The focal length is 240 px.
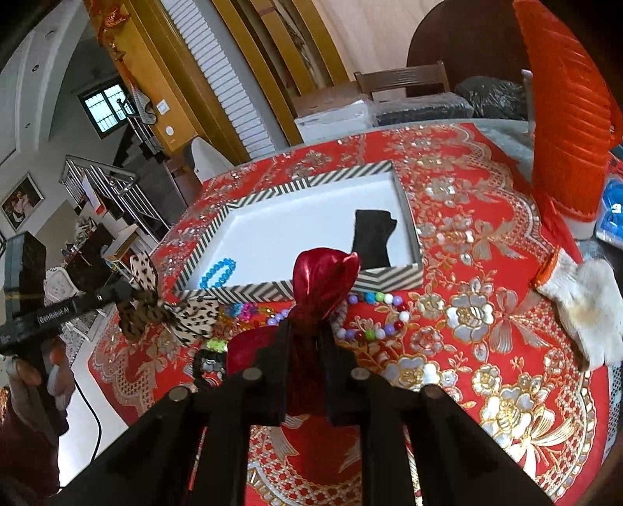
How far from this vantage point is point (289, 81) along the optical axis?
3.271 ft

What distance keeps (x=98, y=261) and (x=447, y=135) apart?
12.750 ft

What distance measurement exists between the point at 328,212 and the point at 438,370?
0.27 m

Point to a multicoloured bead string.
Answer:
(373, 299)

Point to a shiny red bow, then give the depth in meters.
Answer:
(325, 280), 0.111 meters

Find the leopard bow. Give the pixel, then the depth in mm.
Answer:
(163, 311), 250 mm

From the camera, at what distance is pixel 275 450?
157 millimetres

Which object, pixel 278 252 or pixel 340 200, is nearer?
pixel 278 252

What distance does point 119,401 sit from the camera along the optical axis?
25.2 centimetres

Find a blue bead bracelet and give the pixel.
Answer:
(218, 272)

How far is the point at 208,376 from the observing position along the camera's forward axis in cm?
23.7

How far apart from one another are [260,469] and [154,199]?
11.077ft

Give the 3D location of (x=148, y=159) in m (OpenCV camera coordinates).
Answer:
(-2.421, -1.709, 2.961)

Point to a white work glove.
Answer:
(580, 299)

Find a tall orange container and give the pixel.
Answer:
[564,109]

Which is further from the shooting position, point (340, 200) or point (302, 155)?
point (302, 155)

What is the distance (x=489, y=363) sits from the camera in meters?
0.14

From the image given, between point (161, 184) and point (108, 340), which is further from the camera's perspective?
point (161, 184)

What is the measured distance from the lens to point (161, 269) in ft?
1.58

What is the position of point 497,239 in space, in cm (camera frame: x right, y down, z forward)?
(22.4, -3.1, 20.3)

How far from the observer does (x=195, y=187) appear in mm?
1337

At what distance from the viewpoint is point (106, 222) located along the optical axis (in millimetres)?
2500

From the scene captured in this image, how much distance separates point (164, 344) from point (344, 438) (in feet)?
0.93
